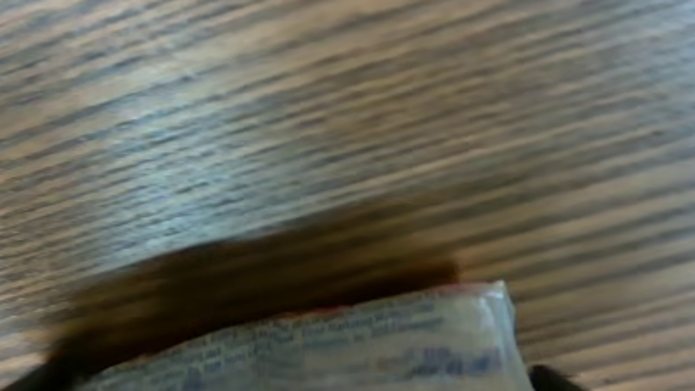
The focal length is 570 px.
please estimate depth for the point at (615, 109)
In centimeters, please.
7.1 cm

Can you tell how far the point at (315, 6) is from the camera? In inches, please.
2.2 in

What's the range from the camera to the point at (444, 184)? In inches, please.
3.0 in

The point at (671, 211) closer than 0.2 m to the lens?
yep

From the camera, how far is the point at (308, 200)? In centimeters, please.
7.4 cm

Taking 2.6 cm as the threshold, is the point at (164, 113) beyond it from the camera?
yep

